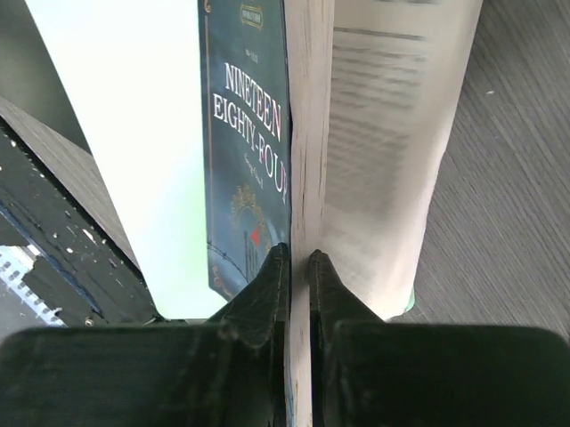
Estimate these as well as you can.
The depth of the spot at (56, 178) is twelve inches.
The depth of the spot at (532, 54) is eight inches.
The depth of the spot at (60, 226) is thirteen inches.
